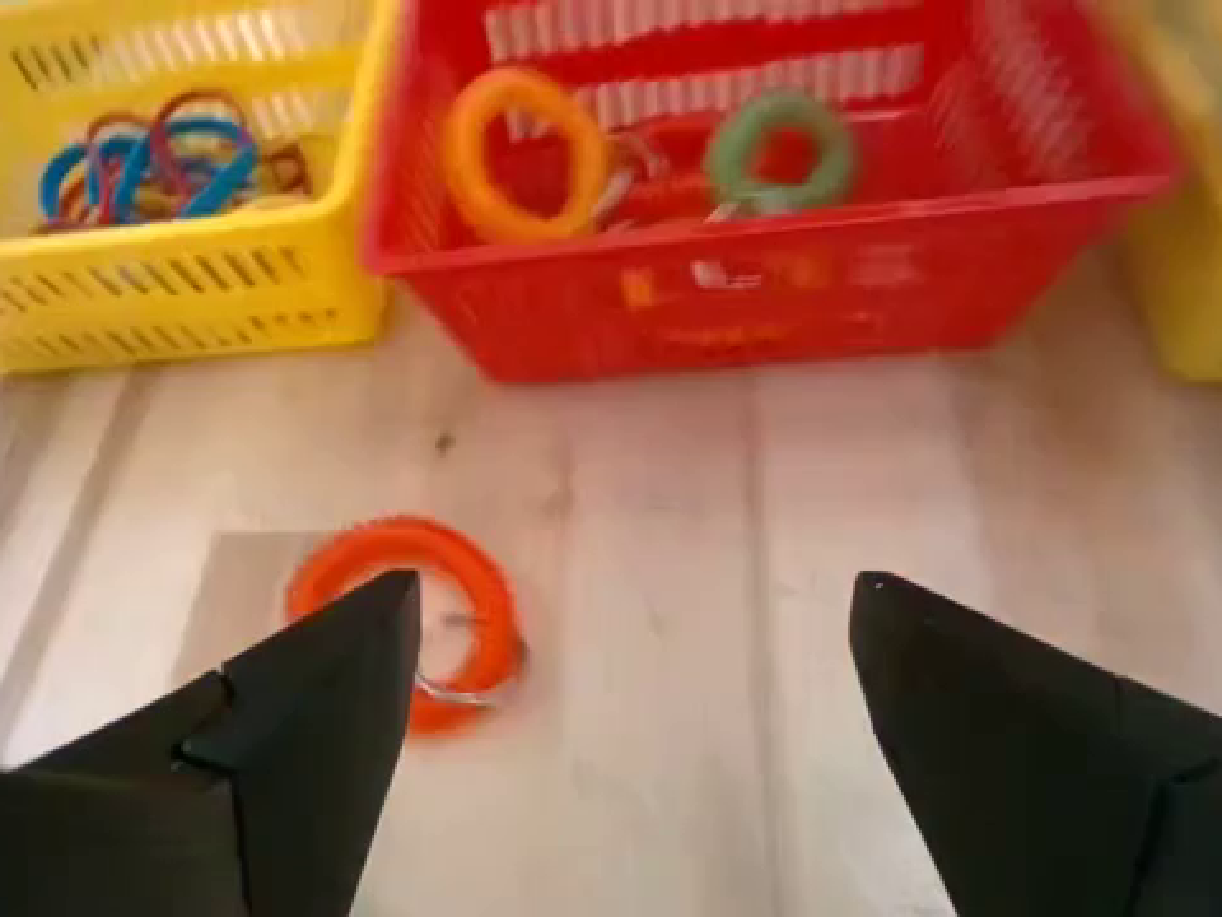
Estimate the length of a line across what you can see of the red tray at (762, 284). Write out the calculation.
True span ≈ 15.1 cm
Edges: (365, 191), (1167, 191)
Span in pixels = 1167 − 365 = 802 px
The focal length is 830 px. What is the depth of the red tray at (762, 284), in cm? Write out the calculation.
Depth = focal length × true span ÷ span in pixels = 830 × 15.1 ÷ 802 = 15.6 cm
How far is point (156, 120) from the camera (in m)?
0.250
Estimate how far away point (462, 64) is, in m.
0.229
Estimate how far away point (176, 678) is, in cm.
18.6
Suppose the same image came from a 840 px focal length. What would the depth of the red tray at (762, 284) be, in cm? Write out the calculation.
Depth = focal length × true span ÷ span in pixels = 840 × 15.1 ÷ 802 = 15.8 cm
